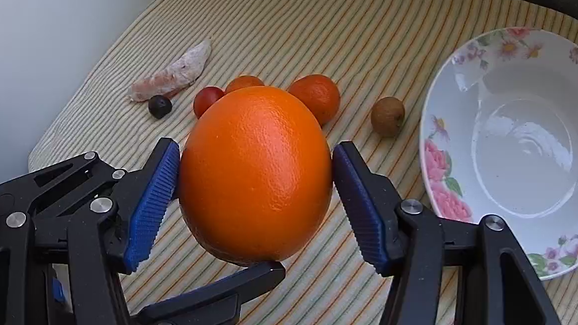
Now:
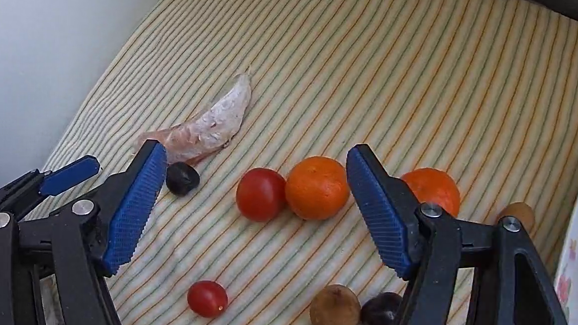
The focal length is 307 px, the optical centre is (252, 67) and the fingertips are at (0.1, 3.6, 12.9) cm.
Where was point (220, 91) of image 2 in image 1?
[191, 52]
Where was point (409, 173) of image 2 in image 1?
[298, 80]
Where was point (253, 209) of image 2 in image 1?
[203, 110]
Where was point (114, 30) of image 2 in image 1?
[118, 19]
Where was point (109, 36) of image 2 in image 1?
[114, 23]
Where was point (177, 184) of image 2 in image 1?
[156, 109]
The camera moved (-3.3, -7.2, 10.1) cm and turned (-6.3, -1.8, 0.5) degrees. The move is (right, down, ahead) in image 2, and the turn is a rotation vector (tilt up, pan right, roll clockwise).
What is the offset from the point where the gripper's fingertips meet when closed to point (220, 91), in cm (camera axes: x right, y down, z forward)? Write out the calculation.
Same point in image 1: (191, 52)
Lens distortion: small
Corrected for the turn = (191, 52) rotated by (6.3, 1.8, -0.5) degrees = (200, 19)
Parallax in y = 19 - 91 = -72 px
Pixels from centre = 19 - 67 = -48 px
Depth = (focal length × move down - pixels from centre × move ahead) / parallax = (307 × (-7.2) - (-48) × 10.1) / (-72) = (-2210.4 - (-484.8)) / (-72) = -1725.6 / (-72) = 24.0 cm
Right of the camera = (x - centre x) × depth / focal length = (220 - 252) × 24.0 / 307 = -2.5 cm
Down from the camera = (y - centre y) × depth / focal length = (91 - 67) × 24.0 / 307 = 1.9 cm
Offset = (right, down, depth) - fingertips = (-2.5, 1.9, 24.0) - (0.1, 3.6, 12.9) = (-2.6, -1.7, 11.1) cm
Is that point where the fingertips would close? no
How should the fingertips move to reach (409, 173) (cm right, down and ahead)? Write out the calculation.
Same point in image 1: (298, 80)
Lens distortion: too large to triangulate
Estimated depth ≈ 13.5 cm
Right of the camera ≈ 8.0 cm
Down from the camera ≈ 5.4 cm
Offset = (right, down, depth) - fingertips = (8.0, 5.4, 13.5) - (0.1, 3.6, 12.9) = (7.9, 1.8, 0.6) cm
Is that point where the fingertips would close? no
